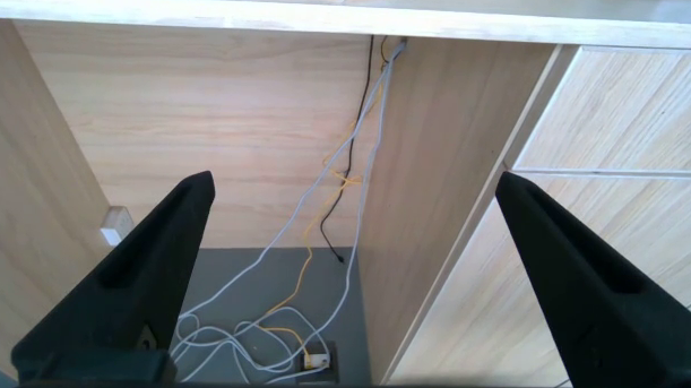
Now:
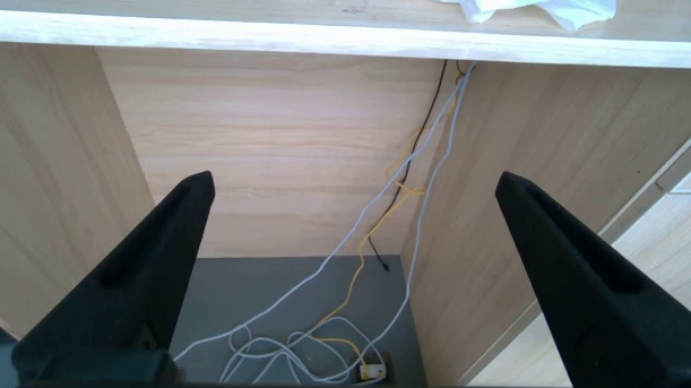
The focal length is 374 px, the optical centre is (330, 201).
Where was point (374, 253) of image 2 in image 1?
[327, 245]
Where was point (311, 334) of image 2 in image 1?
[258, 323]
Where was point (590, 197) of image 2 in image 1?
[465, 179]
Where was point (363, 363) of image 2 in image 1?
[306, 352]
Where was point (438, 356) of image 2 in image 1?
[376, 346]
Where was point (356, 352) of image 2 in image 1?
[299, 341]
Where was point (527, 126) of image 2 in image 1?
[429, 111]
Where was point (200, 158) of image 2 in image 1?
[144, 148]
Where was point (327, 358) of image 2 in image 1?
[272, 347]
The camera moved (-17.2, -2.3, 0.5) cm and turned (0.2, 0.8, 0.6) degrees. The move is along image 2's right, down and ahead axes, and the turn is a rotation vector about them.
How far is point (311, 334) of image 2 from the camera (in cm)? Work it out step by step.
Same point in image 1: (258, 323)
Lens distortion: small
With the camera's turn undone = (258, 323) rotated by (-0.2, -0.8, -0.6) degrees = (254, 326)
Disparity in x = 254 - 311 = -57 px
Pixels from centre = 254 - 330 = -76 px
Depth = (focal length · move right - pixels from centre · move ahead) / disparity = (374 · (-17.2) - (-76) · 0.5) / (-57) = (-6432.8 - (-38)) / (-57) = -6394.8 / (-57) = 112.2 cm
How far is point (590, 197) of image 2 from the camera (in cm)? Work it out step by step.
Same point in image 1: (465, 179)
Lens distortion: small
With the camera's turn undone = (465, 179) rotated by (-0.2, -0.8, -0.6) degrees = (459, 179)
Disparity in x = 459 - 590 = -131 px
Pixels from centre = 459 - 330 = 129 px
Depth = (focal length · move right - pixels from centre · move ahead) / disparity = (374 · (-17.2) - 129 · 0.5) / (-131) = (-6432.8 - 64.5) / (-131) = -6497.3 / (-131) = 49.6 cm
